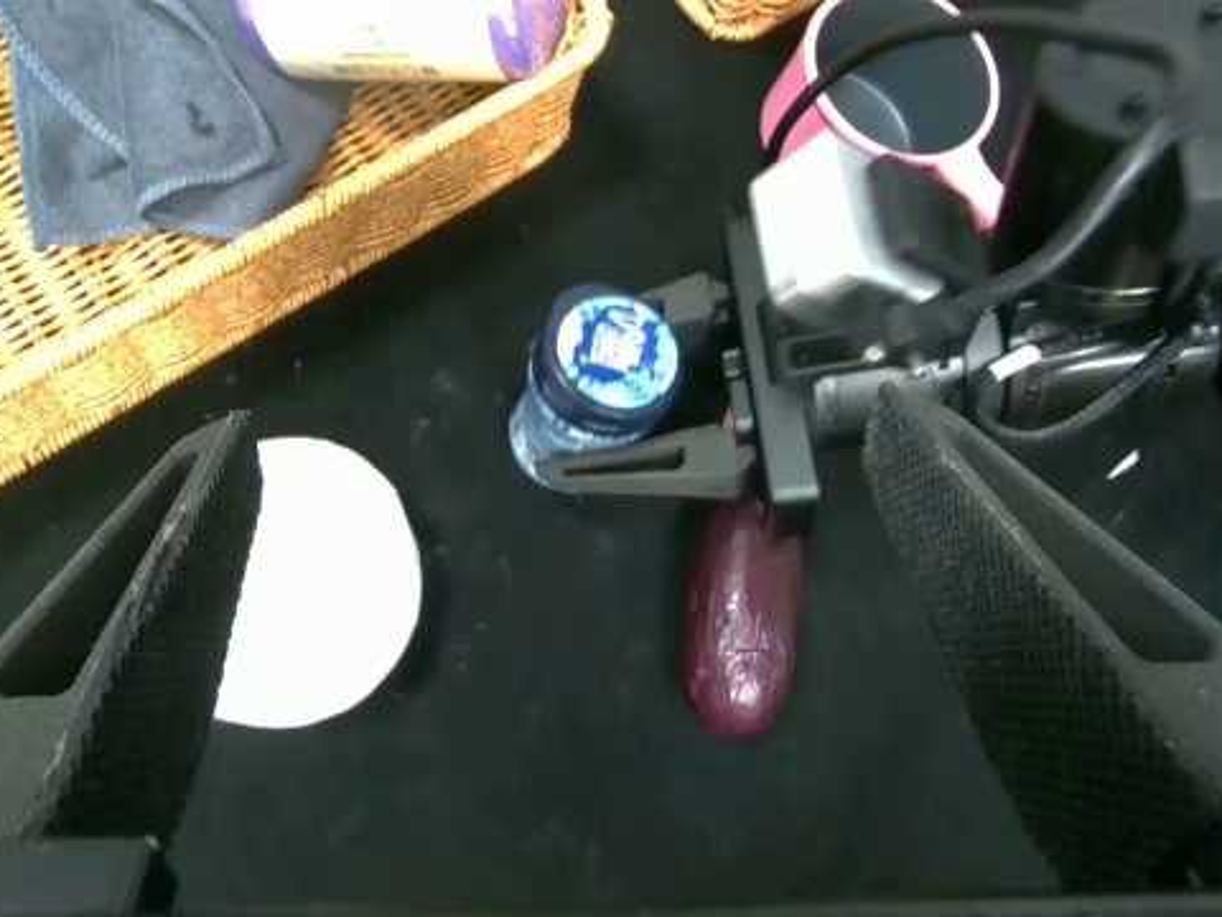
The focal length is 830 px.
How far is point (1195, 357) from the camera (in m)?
0.246
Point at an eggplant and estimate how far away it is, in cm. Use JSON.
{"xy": [752, 561], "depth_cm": 29.8}
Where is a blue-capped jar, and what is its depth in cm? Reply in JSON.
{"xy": [604, 360], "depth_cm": 26.4}
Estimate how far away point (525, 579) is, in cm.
32.4
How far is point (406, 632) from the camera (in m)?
0.307
